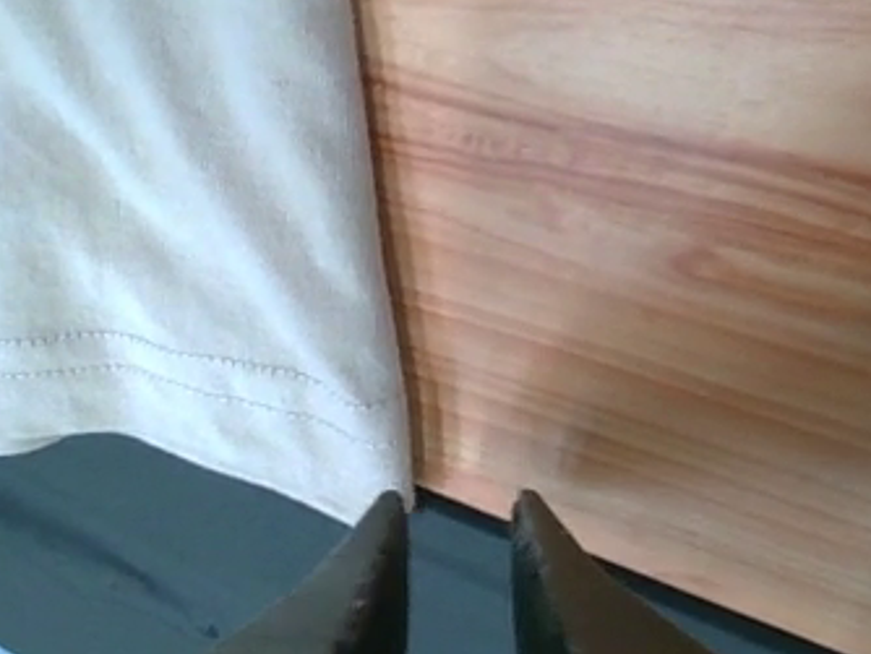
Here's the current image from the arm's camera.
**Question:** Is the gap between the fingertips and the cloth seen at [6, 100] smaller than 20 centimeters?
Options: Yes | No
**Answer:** Yes

